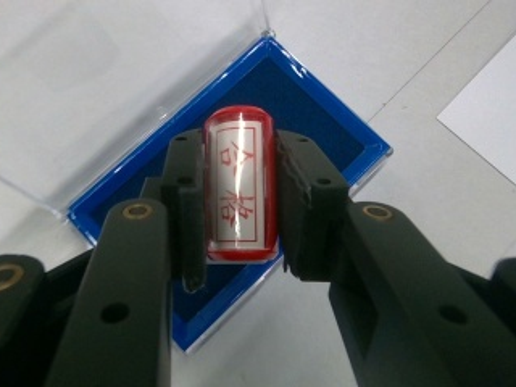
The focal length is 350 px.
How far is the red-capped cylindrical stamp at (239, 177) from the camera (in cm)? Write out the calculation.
Real size ≈ 4.7 cm
Edge pixels: (237, 105), (242, 261)
Apparent size = √((242 - 237)² + (261 - 105)²) = 156 px
Depth = focal length · real size / apparent size = 350 · 4.7 / 156 = 10.5 cm
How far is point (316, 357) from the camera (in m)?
0.163
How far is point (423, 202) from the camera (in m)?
0.175
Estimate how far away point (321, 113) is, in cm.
16.8
